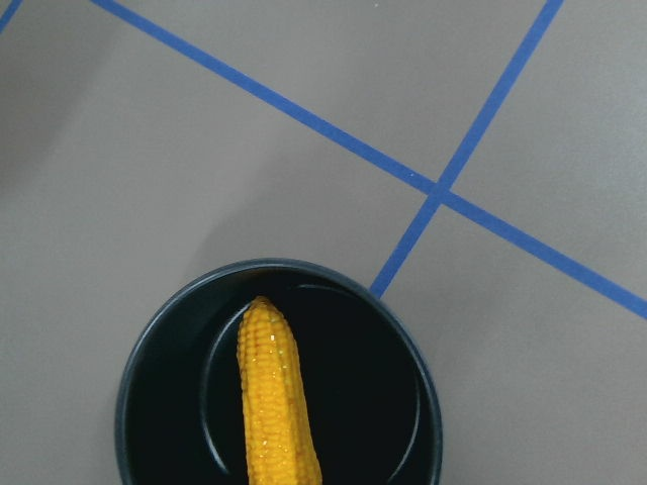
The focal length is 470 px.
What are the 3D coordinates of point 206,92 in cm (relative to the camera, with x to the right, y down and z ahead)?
(-9.1, -11.5, 36.1)

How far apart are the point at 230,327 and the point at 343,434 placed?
0.343 feet

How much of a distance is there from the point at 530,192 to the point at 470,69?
95 millimetres

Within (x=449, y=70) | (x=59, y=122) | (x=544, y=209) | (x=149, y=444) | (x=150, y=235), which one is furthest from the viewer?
(x=59, y=122)

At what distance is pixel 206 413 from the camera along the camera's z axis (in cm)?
32.3

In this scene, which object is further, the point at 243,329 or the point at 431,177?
the point at 431,177

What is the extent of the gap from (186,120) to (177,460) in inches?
9.51

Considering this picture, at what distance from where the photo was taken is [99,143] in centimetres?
37.4

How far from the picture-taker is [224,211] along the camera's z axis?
0.346 meters

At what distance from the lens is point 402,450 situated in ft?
0.984

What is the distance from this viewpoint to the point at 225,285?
275mm

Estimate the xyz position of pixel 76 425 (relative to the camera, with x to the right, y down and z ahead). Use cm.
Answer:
(-18.5, 13.9, 34.8)

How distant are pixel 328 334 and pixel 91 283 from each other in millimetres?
190

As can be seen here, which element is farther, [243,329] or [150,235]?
[150,235]

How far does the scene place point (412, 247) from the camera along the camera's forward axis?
1.039 ft

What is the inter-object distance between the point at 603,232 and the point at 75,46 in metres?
0.427

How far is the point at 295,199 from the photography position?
0.337 m

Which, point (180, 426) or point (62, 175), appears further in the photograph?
point (62, 175)

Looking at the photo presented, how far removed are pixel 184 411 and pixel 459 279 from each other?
0.203m

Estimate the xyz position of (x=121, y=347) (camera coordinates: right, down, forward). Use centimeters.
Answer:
(-15.1, 7.9, 34.8)

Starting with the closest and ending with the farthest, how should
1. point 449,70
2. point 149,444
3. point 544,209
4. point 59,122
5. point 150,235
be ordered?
point 149,444 → point 544,209 → point 449,70 → point 150,235 → point 59,122

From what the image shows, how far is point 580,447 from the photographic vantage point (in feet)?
0.928

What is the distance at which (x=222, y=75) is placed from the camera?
360 mm
